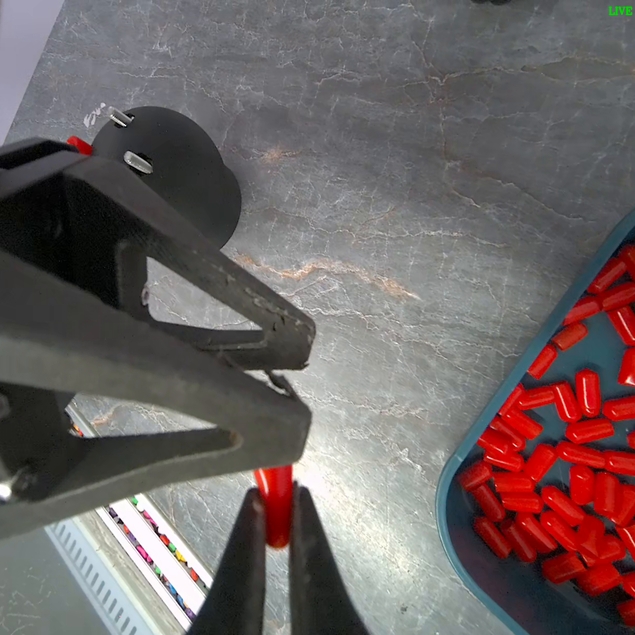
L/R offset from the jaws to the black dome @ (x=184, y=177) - 7 cm left
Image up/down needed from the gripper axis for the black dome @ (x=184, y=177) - up
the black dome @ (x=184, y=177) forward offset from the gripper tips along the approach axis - 22 cm
